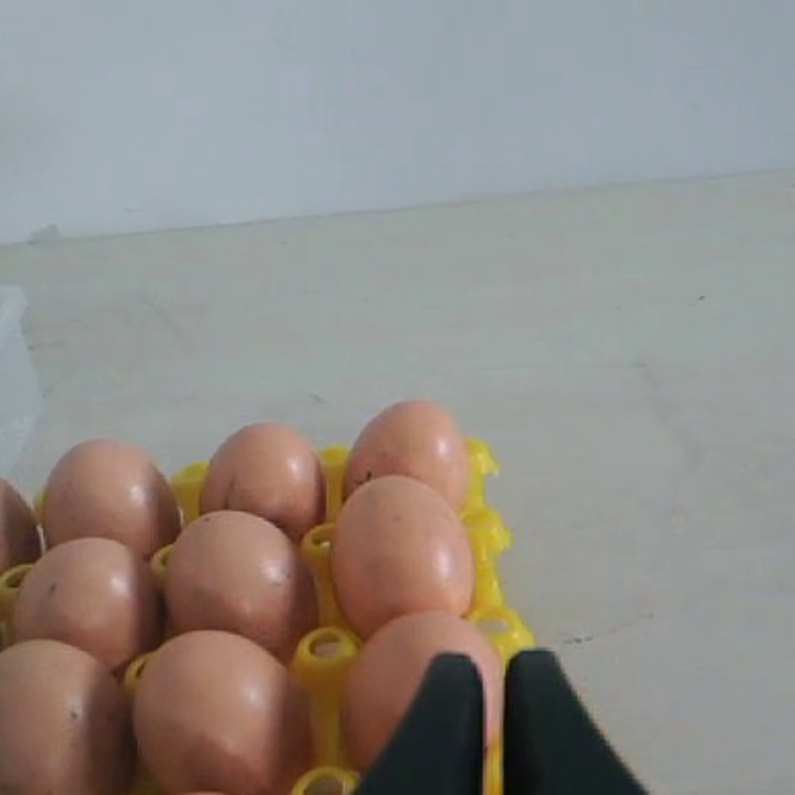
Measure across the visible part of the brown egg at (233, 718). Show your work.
True size ~ 4.5 cm
Opposite edges: (132, 705), (309, 728)
Apparent size = sqrt((309 - 132)**2 + (728 - 705)**2) = 178 px
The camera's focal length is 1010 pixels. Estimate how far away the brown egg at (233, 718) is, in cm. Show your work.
Distance from the camera = focal length * true size / apparent size = 1010 * 4.5 / 178 = 25.5 cm
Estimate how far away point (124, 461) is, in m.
0.34
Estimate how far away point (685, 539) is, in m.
0.39
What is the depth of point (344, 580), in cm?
29.7
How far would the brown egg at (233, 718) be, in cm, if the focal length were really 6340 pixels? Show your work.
Distance from the camera = focal length * true size / apparent size = 6340 * 4.5 / 178 = 160.3 cm
